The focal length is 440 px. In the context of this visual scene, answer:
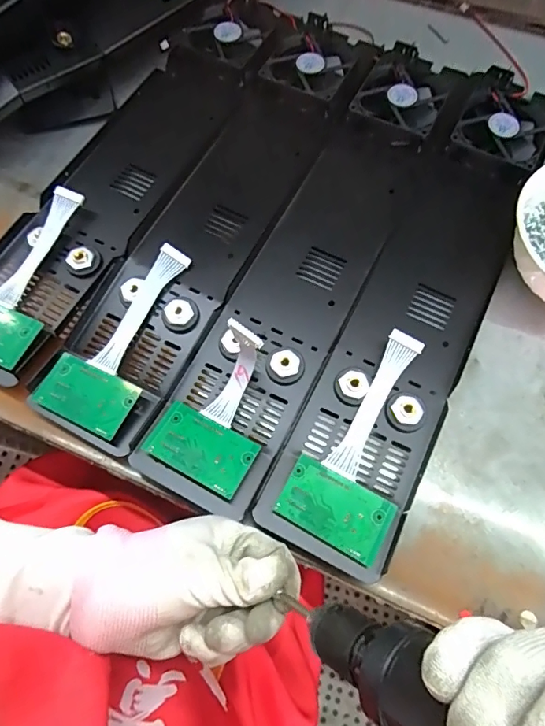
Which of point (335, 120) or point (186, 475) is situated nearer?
point (186, 475)

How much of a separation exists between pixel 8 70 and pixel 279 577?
502 millimetres

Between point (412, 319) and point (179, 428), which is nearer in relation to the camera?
point (179, 428)

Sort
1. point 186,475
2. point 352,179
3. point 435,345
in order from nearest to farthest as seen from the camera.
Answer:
point 186,475
point 435,345
point 352,179

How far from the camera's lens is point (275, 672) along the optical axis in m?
0.380

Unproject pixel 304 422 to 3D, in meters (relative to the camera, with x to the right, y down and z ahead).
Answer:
(0.024, 0.045, 0.338)

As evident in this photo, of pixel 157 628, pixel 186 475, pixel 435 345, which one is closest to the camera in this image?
pixel 157 628

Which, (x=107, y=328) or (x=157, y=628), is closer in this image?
(x=157, y=628)

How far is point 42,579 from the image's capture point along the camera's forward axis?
9.77 inches

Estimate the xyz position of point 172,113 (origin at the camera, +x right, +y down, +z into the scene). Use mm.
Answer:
(-99, -246, 438)

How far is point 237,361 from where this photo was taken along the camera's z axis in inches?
13.72

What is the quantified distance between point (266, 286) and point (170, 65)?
282 millimetres

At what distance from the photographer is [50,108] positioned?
45.2 centimetres

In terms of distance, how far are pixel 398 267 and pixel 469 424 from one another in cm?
14.4

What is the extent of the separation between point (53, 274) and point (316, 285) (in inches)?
9.07

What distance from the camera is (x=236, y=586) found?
0.248 meters

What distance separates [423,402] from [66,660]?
10.87 inches

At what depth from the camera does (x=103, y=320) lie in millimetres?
379

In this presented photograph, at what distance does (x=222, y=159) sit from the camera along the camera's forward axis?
427 millimetres

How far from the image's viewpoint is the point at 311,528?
301mm

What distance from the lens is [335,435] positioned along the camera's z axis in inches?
13.30

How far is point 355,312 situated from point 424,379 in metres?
0.078

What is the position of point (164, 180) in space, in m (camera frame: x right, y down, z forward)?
(-0.102, -0.173, 0.422)
